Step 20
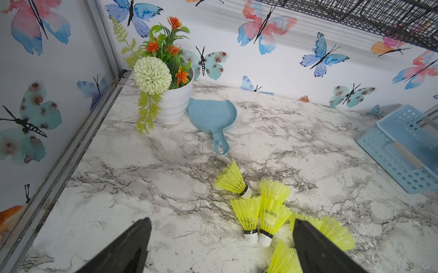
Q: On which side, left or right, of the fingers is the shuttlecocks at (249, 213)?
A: right
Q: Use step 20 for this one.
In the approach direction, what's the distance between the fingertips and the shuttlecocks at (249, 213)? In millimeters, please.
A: 136
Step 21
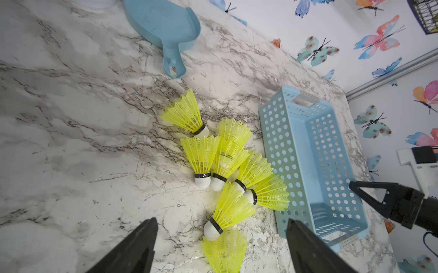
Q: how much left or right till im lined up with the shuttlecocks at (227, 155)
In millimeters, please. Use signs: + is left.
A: -11
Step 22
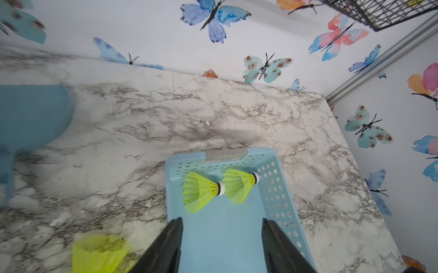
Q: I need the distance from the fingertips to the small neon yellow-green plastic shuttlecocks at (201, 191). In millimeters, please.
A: 161
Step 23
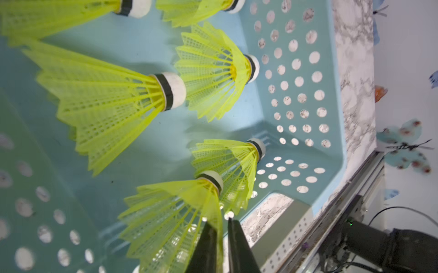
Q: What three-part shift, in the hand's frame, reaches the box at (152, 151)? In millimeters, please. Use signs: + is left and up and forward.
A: [+58, +21, +49]
